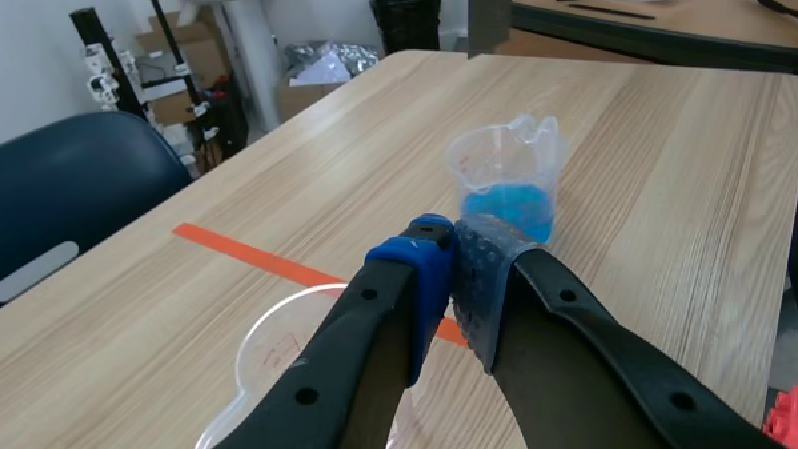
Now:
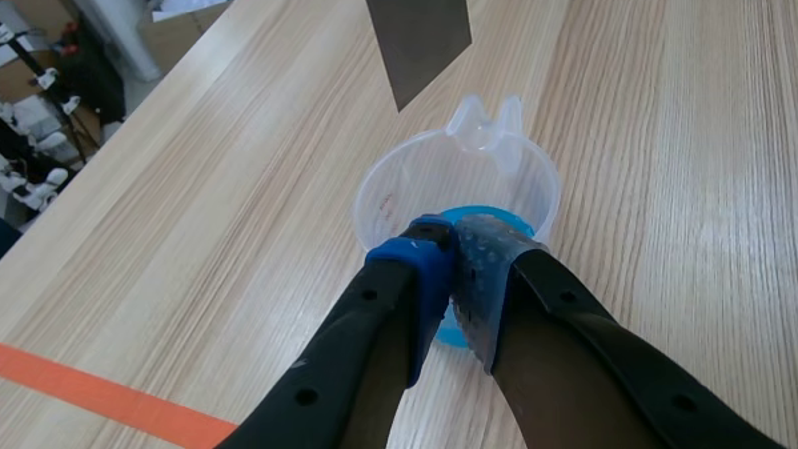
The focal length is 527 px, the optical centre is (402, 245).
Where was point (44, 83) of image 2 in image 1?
[198, 111]
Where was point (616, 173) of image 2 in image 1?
[616, 191]
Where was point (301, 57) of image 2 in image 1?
[419, 102]
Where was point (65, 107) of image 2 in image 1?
[206, 133]
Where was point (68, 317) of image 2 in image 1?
[236, 216]
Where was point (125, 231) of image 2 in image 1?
[280, 178]
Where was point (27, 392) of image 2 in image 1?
[205, 248]
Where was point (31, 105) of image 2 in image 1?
[177, 130]
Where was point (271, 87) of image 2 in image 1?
[394, 116]
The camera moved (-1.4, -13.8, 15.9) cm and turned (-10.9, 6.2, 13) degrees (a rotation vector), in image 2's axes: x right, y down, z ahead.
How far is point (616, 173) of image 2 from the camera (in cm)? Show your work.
Match in image 1: (616, 191)
Lens distortion: small
With the camera's turn undone = (616, 191) rotated by (10.9, -6.2, -13) degrees = (532, 49)
Shift in y = 49 − 173 = -124 px
Pixels from centre = 49 − 245 = -196 px
Depth = (focal length × move down − pixels from centre × move ahead) / shift = (527 × (-13.8) − (-196) × 15.9) / (-124) = (-7272.6 − (-3116.4)) / (-124) = -4156.2 / (-124) = 33.5 cm
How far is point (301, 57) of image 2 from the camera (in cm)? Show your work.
Match in image 1: (419, 102)
Lens distortion: small
With the camera's turn undone = (419, 102) rotated by (10.9, -6.2, -13) degrees = (314, -7)
Shift in y = -7 − 57 = -64 px
Pixels from centre = -7 − 245 = -252 px
Depth = (focal length × move down − pixels from centre × move ahead) / shift = (527 × (-13.8) − (-252) × 15.9) / (-64) = (-7272.6 − (-4006.8)) / (-64) = -3265.8 / (-64) = 51.0 cm
